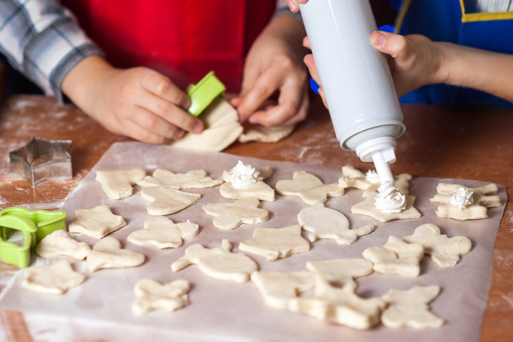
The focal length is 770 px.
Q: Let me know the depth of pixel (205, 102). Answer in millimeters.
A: 792
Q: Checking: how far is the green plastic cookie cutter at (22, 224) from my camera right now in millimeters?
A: 604
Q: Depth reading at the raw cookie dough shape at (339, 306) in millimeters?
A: 541
